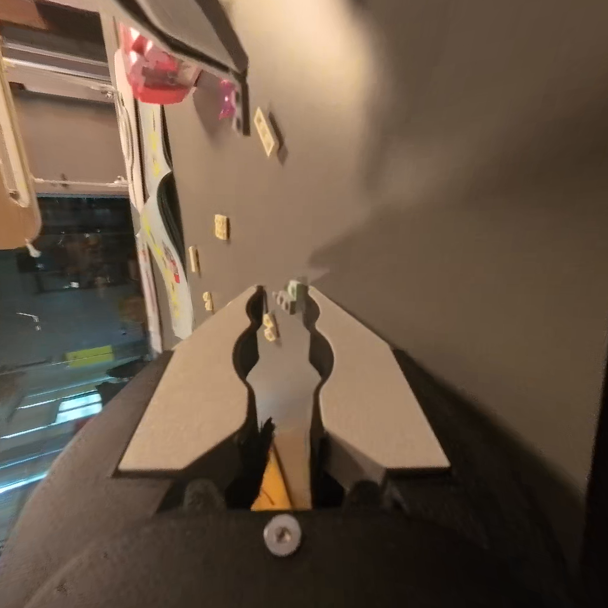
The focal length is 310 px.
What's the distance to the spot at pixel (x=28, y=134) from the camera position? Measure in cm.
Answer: 315.3 cm
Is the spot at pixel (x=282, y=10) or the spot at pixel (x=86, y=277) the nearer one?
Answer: the spot at pixel (x=282, y=10)
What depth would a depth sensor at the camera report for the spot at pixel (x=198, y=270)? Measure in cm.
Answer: 30.5 cm
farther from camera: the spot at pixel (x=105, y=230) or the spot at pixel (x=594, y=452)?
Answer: the spot at pixel (x=105, y=230)
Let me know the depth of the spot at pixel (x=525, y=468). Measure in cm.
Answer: 8.4 cm
